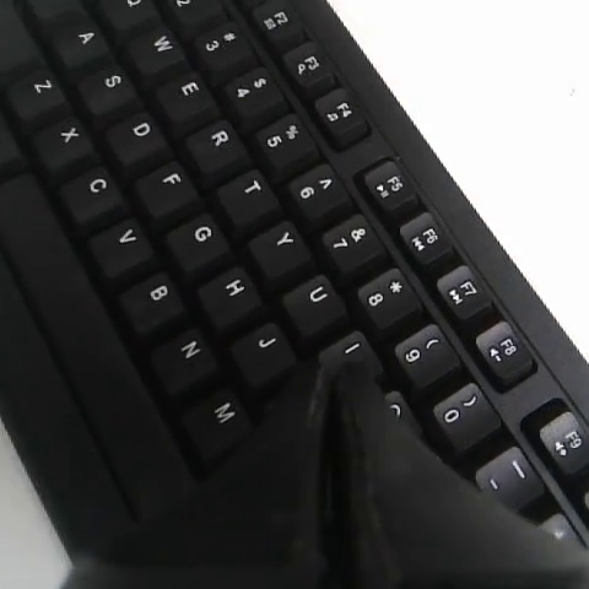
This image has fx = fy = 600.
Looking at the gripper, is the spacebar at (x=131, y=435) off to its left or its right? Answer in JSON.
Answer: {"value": "left"}
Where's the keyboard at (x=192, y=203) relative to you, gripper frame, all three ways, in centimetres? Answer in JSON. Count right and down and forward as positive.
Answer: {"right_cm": -3.9, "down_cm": -3.1, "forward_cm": 7.0}
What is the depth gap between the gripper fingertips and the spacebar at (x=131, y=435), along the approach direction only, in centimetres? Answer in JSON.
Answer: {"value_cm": 3.3}
